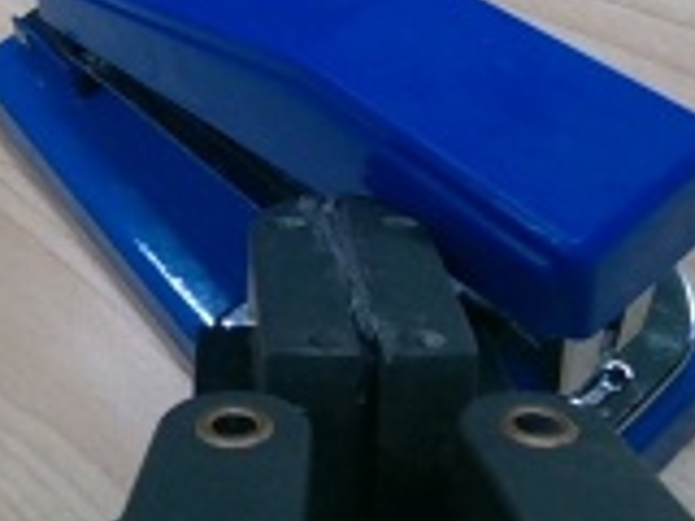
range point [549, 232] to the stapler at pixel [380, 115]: 0.022 metres.
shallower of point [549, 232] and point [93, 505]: Point [549, 232].
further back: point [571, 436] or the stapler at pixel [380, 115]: The stapler at pixel [380, 115].
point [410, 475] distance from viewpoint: 0.080 metres.
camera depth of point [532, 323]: 0.092 metres.
